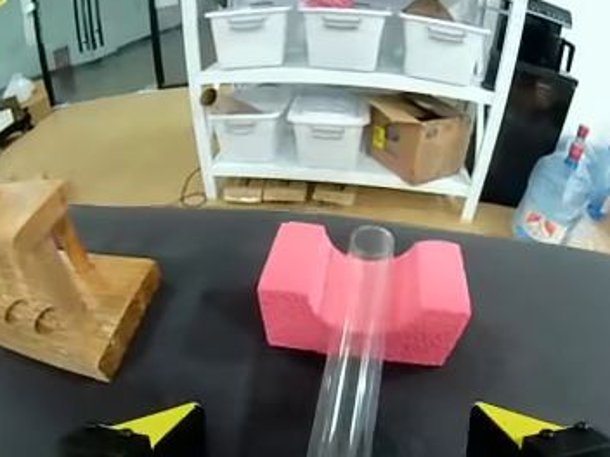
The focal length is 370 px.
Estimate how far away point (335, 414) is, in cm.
11.3
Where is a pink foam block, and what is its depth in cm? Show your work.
Position in the image: (416, 302)
Opposite edges: (259, 281), (471, 308)
Apparent size = √((471 − 259)² + (308 − 281)²) = 214 px
Actual size ≈ 8.1 cm
Distance from the camera = focal length × actual size ÷ apparent size = 370 × 8.1 ÷ 214 = 14.0 cm
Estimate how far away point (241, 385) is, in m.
0.146
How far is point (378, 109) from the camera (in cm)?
131.1
